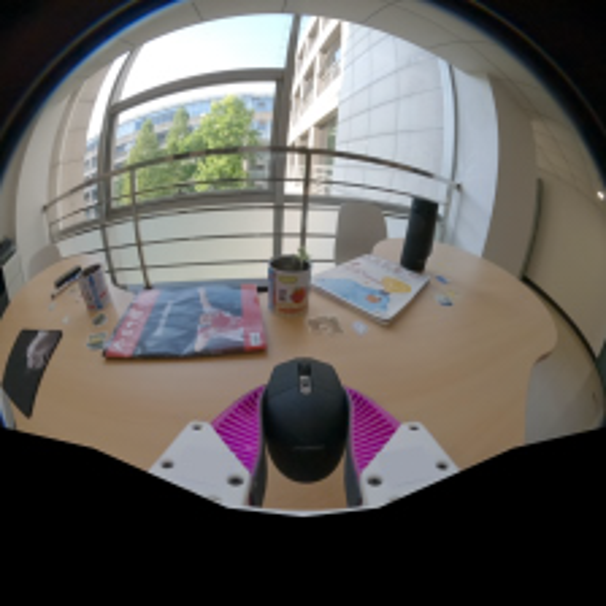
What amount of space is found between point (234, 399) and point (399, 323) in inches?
12.15

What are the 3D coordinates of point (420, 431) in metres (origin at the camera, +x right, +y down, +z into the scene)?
(0.055, 0.061, 0.088)

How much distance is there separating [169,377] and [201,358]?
0.056m

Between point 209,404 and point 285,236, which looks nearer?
point 209,404

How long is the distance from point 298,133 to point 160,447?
1.922m

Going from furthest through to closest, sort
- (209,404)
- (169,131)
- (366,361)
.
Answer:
1. (169,131)
2. (366,361)
3. (209,404)

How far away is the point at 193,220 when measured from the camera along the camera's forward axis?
1.531 metres

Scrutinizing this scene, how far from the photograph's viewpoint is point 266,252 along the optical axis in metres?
1.785

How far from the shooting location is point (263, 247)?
175.7cm

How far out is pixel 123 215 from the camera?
4.561 ft

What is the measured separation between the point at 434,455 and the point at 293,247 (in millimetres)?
1769

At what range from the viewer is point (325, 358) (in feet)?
1.074

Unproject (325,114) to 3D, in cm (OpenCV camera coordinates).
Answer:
(17.8, -147.5, 141.8)

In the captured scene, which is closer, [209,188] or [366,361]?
[366,361]

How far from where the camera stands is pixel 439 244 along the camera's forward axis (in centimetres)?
96.0

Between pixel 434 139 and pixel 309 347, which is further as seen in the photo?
pixel 434 139

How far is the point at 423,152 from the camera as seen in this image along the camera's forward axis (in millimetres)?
1870

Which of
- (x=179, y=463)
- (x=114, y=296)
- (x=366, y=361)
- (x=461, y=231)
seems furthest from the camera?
(x=461, y=231)

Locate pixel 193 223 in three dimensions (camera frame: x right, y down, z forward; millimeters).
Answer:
(-807, -581, 1540)

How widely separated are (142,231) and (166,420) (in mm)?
1796

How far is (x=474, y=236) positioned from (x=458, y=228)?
209mm

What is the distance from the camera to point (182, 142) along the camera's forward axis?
1231mm

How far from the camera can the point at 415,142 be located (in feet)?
5.977
